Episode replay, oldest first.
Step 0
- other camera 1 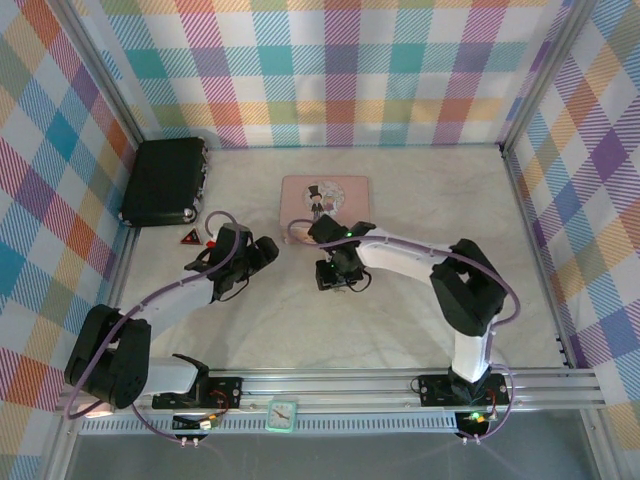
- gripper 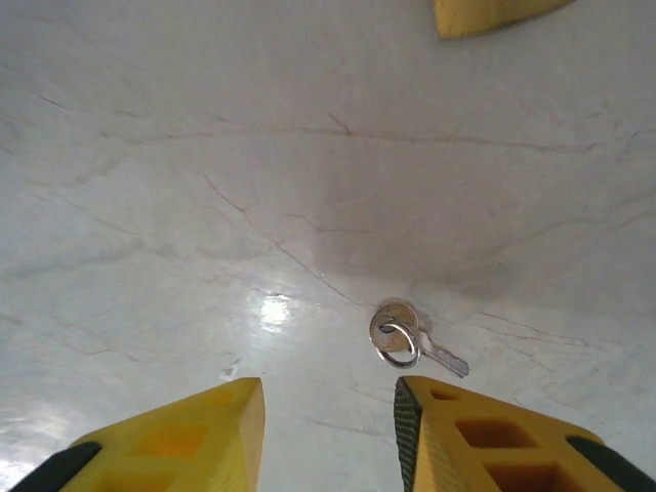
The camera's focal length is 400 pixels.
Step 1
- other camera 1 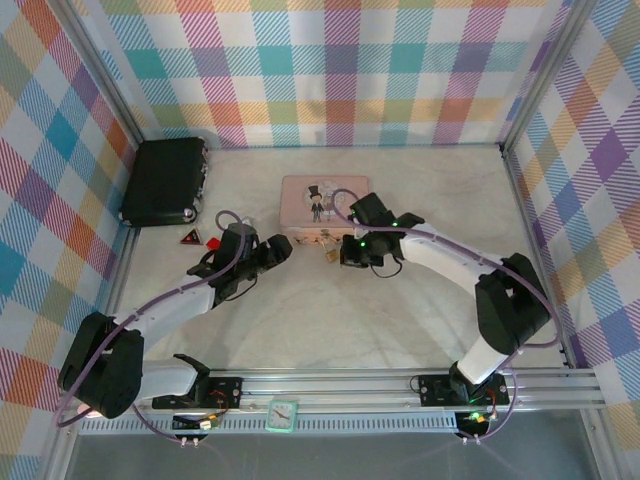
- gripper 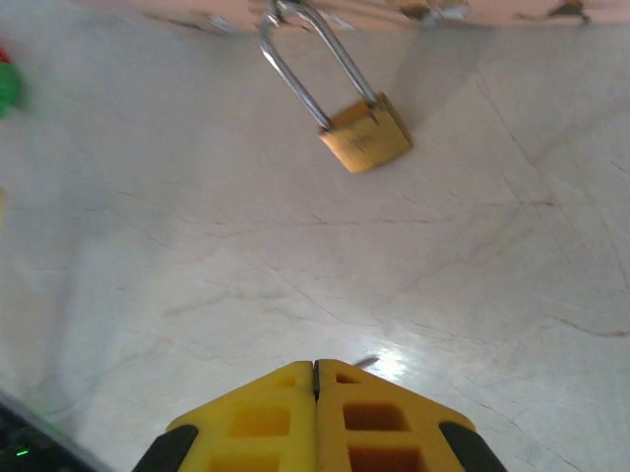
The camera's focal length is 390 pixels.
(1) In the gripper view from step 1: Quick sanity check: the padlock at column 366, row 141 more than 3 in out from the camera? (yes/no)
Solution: yes
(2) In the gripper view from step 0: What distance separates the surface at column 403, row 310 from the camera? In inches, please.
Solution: 4.8 in
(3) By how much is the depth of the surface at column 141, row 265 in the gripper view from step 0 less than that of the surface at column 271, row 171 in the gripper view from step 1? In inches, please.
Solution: 2.5 in
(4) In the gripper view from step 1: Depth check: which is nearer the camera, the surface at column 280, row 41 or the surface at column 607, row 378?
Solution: the surface at column 607, row 378
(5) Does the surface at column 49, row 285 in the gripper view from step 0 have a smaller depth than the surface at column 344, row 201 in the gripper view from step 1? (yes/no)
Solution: yes
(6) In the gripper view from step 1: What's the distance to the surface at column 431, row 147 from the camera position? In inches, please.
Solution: 6.3 in
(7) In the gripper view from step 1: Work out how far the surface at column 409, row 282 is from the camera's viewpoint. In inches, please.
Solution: 6.9 in
